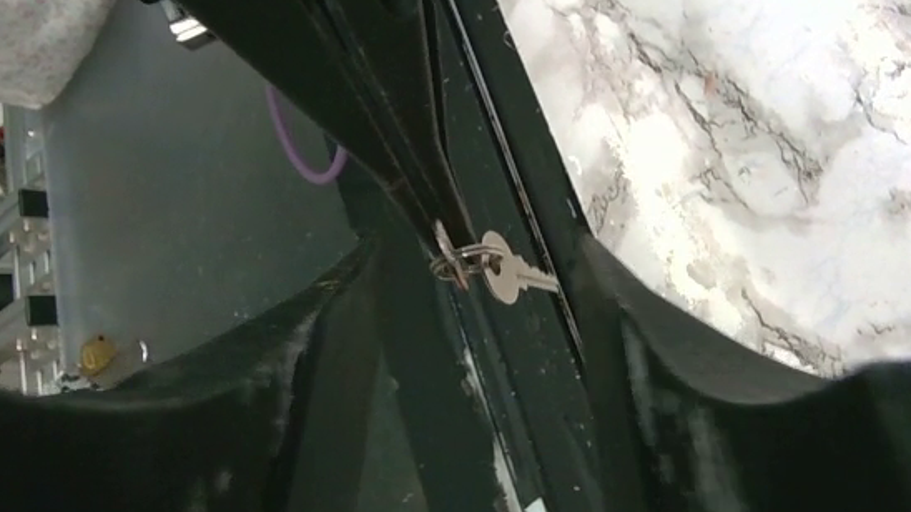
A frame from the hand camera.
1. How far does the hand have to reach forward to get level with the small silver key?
1.2 cm
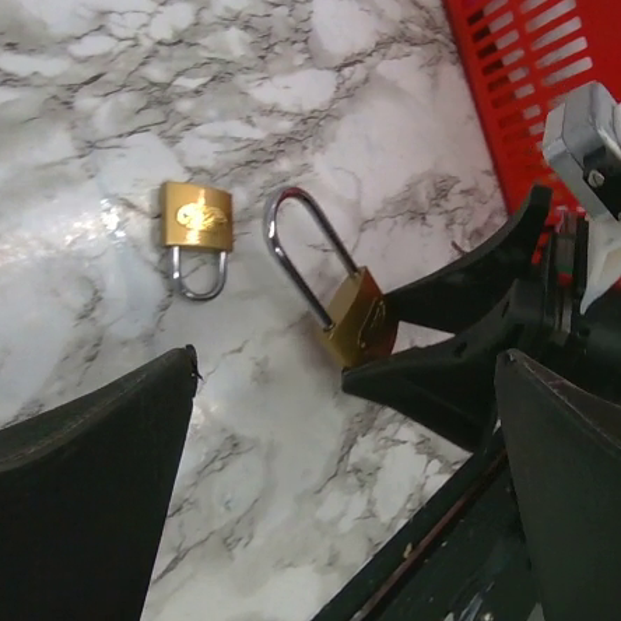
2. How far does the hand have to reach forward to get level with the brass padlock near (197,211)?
12.2 cm
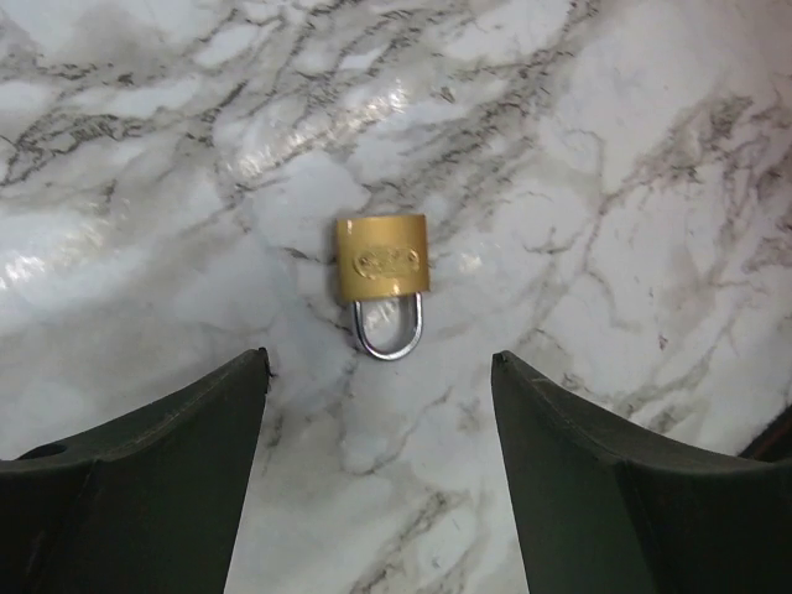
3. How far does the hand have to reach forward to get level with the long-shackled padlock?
5.2 cm
